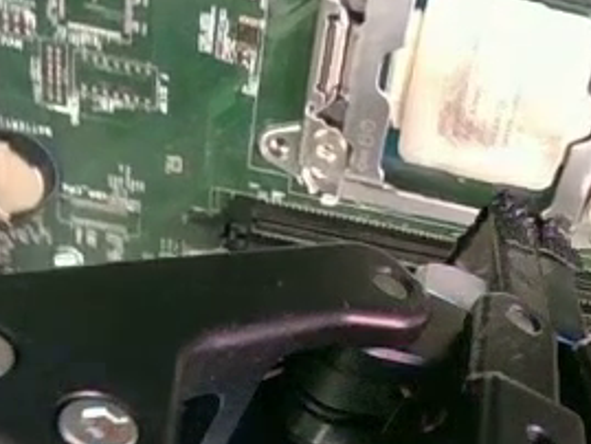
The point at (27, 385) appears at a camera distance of 7.3cm.
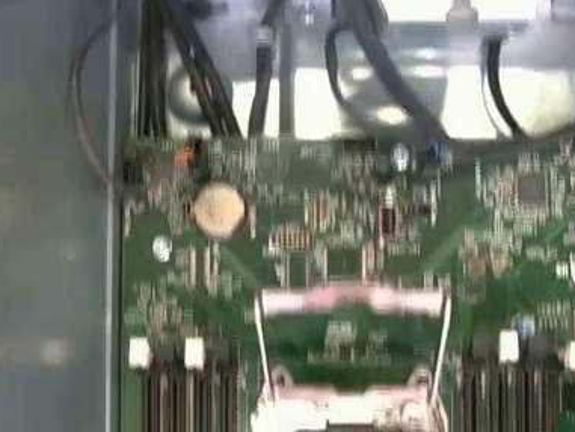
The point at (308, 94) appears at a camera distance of 25.8cm.
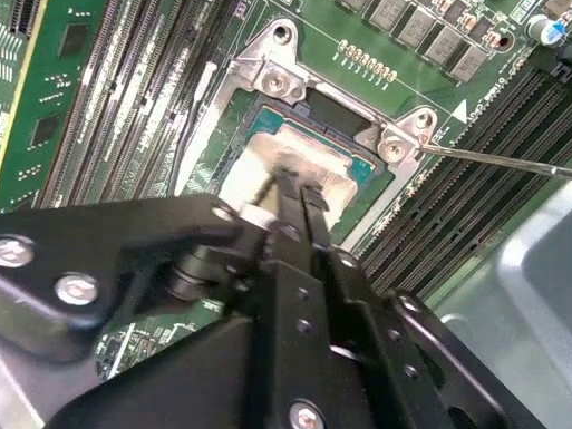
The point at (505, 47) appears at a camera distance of 14.3cm.
